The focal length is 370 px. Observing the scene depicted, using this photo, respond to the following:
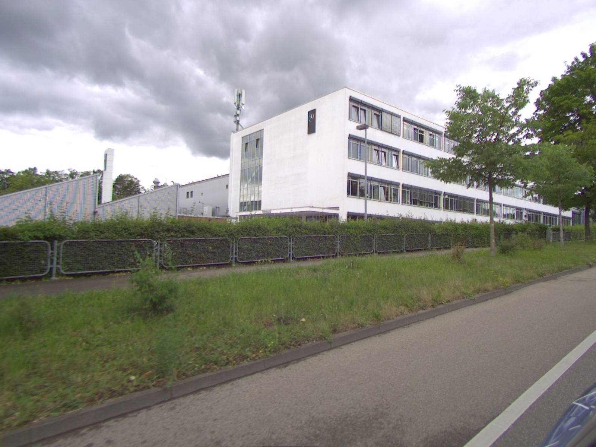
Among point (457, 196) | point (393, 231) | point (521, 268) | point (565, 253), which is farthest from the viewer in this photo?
point (457, 196)

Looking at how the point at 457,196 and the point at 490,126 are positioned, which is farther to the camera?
the point at 457,196

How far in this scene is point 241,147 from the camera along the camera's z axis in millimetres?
51050

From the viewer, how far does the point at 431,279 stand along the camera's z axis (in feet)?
25.4

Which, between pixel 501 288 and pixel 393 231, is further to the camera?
pixel 393 231

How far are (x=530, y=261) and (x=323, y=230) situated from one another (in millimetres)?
7003

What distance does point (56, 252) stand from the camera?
8.70 meters

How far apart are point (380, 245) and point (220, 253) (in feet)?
28.0

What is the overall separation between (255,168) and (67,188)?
21324mm

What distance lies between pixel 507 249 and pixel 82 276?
1401 centimetres

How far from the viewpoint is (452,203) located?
48.5 metres

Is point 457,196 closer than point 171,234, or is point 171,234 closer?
point 171,234

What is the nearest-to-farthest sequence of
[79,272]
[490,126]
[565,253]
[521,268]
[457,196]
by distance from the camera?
[79,272]
[521,268]
[490,126]
[565,253]
[457,196]

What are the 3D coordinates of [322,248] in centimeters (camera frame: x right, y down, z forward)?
(94, 95, 1470)

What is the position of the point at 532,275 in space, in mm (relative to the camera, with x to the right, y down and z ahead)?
(6099, 1287, 9834)

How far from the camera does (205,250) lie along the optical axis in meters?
11.5

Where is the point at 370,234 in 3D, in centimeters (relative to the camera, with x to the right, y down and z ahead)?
(322, 47, 1668)

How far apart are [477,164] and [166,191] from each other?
37.9m

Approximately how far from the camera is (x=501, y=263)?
35.3 feet

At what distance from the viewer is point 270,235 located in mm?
12897

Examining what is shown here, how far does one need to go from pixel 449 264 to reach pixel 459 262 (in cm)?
115

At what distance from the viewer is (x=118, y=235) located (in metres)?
9.65

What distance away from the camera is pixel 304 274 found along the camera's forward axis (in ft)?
24.0
